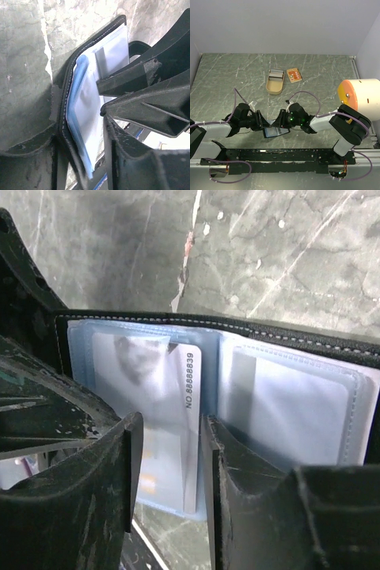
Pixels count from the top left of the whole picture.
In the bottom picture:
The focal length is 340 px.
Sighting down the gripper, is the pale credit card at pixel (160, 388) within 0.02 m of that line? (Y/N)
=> Y
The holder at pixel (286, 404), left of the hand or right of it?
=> In the photo, the holder at pixel (286, 404) is found to the right of the gripper.
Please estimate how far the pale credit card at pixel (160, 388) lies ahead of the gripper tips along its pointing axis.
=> The forward offset of the pale credit card at pixel (160, 388) from the gripper's fingertips along the approach axis is 1.2 cm.
